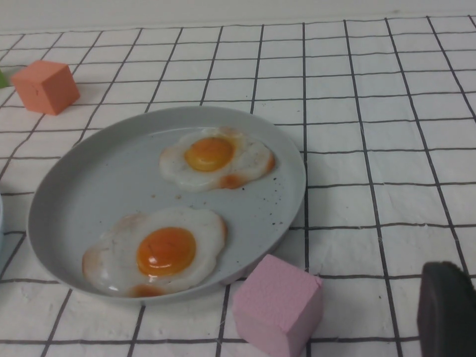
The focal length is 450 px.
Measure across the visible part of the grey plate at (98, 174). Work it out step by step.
Real span ≈ 18.3 cm
Edges: (27, 223), (305, 187)
Span in the image = √((305 - 27)² + (223 - 187)²) = 280 px
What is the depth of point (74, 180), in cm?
33.9
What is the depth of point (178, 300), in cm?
25.7
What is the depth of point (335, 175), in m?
0.337
